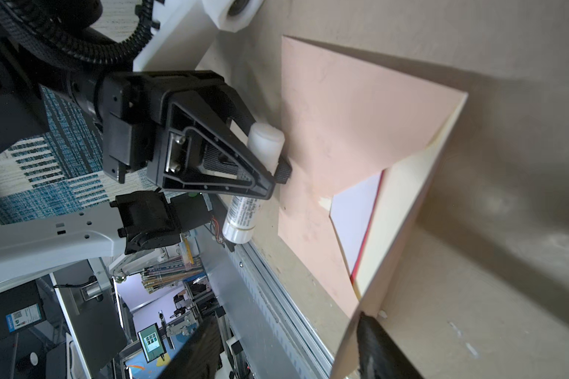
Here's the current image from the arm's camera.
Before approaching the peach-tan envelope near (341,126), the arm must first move 2.9 cm to the right and 5.7 cm up.
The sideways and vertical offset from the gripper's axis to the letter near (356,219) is 4.1 cm to the right and 0.9 cm up.
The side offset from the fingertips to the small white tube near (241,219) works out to 3.4 cm to the left.
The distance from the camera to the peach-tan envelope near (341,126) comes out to 13.1 cm.
